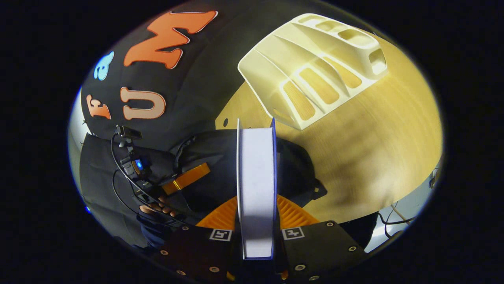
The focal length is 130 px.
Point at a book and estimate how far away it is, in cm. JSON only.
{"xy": [256, 185], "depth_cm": 10.7}
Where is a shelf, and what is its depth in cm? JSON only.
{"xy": [315, 67], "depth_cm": 29.4}
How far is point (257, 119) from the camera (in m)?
0.488
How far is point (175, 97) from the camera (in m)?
0.524
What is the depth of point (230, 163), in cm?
27.7
